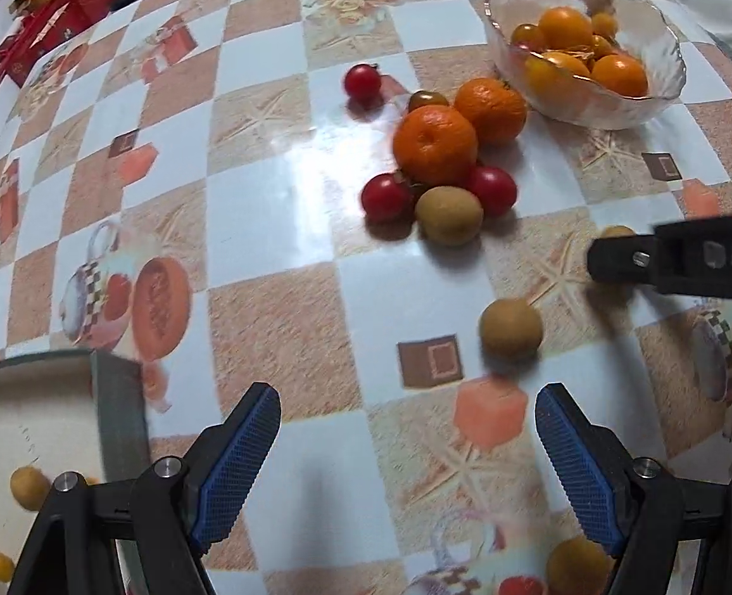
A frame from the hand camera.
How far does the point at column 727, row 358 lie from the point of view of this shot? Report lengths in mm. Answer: Roughly 132 millimeters.
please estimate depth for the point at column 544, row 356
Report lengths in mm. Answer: About 150 millimeters.
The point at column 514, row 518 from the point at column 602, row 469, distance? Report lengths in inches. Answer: My estimate is 3.2 inches.
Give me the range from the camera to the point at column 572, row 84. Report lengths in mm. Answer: The depth is 138 millimeters.
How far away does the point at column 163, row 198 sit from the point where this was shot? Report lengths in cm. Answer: Somewhere near 19.7 centimeters.
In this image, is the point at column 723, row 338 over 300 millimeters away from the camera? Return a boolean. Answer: False
